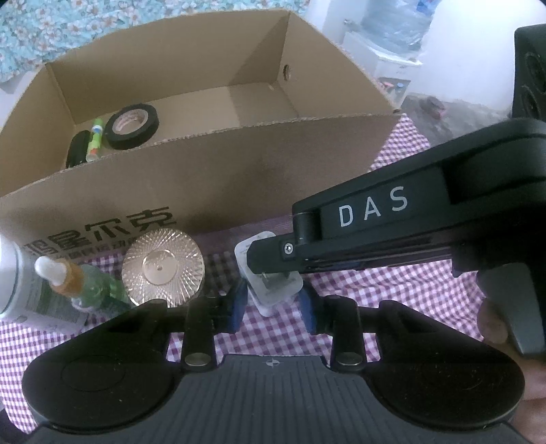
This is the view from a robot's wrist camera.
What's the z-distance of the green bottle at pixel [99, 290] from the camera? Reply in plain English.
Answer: Measured from the camera, the green bottle at pixel [99, 290] is 5.4 inches away.
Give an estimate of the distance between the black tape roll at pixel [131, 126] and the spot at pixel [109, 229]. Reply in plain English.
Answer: A straight line from the black tape roll at pixel [131, 126] to the spot at pixel [109, 229] would be 6.2 inches long.
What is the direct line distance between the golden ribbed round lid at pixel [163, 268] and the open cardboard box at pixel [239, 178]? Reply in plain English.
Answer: The segment joining the golden ribbed round lid at pixel [163, 268] and the open cardboard box at pixel [239, 178] has a length of 3.1 inches.
